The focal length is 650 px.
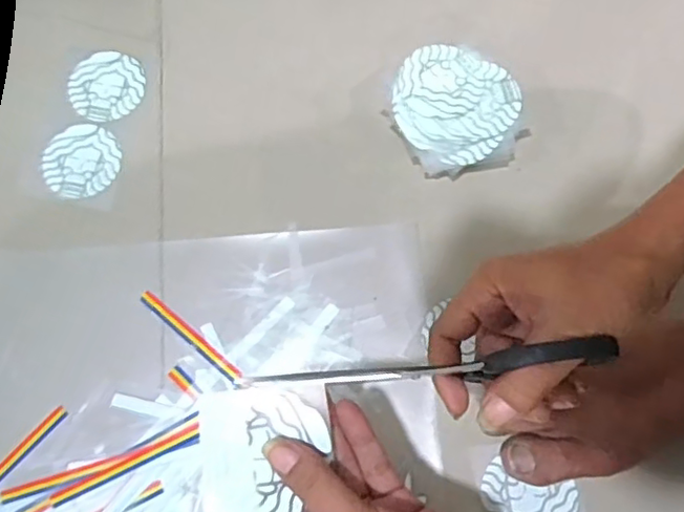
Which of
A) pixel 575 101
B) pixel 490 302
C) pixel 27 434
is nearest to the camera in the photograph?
pixel 490 302

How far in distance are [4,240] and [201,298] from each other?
0.169m

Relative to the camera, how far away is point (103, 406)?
0.505 meters

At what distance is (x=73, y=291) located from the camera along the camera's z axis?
52.9 cm

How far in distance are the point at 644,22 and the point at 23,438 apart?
24.58 inches

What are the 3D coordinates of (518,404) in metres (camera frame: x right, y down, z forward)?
(0.092, 0.077, 0.339)

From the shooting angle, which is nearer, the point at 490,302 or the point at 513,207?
the point at 490,302

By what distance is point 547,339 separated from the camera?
1.110 ft

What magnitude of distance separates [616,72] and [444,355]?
13.24 inches

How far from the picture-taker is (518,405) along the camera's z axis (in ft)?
1.111

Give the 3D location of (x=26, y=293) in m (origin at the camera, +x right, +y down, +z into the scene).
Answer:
(-0.254, 0.030, 0.525)

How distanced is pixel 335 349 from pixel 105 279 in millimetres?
196

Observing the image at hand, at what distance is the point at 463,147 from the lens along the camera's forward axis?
516 mm

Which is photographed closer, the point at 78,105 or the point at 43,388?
the point at 43,388

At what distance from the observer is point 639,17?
581mm

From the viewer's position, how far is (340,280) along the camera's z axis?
522 mm

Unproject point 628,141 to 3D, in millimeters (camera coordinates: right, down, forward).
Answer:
(240, -96, 545)

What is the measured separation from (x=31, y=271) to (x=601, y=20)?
1.755ft

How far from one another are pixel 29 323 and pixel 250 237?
188 millimetres

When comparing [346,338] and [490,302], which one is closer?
[490,302]

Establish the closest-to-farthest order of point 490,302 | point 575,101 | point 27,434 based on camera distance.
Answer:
point 490,302, point 27,434, point 575,101

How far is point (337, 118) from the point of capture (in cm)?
56.1

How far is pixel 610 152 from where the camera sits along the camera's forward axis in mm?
545
